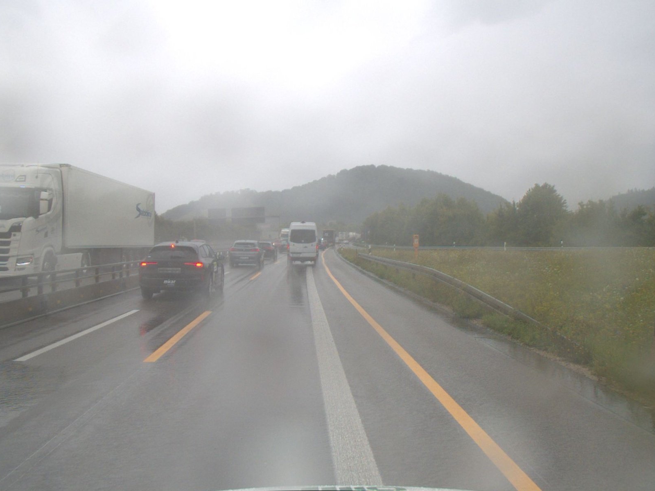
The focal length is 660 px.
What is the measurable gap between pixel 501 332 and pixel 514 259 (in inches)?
1066

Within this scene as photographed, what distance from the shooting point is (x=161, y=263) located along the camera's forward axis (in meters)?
15.9

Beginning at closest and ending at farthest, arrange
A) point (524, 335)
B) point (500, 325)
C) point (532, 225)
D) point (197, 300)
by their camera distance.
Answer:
point (524, 335) < point (500, 325) < point (197, 300) < point (532, 225)

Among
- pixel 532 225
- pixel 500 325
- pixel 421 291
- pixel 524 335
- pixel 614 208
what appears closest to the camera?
pixel 524 335

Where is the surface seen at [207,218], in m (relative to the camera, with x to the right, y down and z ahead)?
(-2.93, -0.63, 16.10)

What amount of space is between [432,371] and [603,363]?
1.95m

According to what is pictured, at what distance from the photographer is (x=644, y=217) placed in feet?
199

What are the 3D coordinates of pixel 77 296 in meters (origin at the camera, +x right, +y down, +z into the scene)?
(-5.77, 1.12, 15.18)

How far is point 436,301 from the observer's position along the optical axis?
1781 cm

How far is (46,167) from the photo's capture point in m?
23.4

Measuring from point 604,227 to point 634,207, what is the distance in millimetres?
3211

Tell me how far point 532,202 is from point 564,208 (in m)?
3.44

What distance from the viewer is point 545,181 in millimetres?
75451

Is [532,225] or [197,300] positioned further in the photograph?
[532,225]

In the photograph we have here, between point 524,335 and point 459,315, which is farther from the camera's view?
point 459,315

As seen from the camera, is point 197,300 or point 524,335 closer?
point 524,335

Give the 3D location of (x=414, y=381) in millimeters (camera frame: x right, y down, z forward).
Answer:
(958, 1424, 7300)

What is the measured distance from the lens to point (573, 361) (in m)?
8.99

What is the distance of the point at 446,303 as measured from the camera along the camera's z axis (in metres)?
17.2

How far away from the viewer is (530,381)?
7.32m

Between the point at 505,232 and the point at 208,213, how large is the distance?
66160 millimetres

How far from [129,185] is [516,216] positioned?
2140 inches

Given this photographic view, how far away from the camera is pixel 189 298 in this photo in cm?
1597
